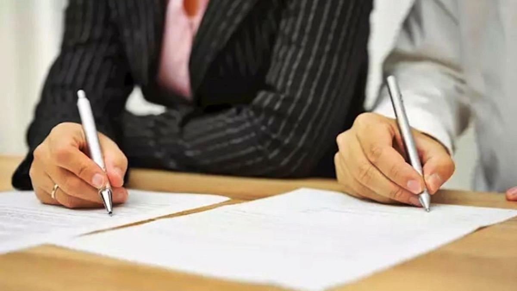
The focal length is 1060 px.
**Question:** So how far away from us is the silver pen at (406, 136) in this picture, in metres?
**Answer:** Around 0.977 m

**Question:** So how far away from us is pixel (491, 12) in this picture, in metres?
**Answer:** Around 1.191 m

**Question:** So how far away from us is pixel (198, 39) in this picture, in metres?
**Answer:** Around 1.289 m

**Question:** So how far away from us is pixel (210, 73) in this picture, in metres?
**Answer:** Around 1.309 m

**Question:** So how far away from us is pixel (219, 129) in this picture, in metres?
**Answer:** Around 1.248 m

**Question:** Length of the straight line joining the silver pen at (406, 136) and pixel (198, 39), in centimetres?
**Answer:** Around 39.4 cm

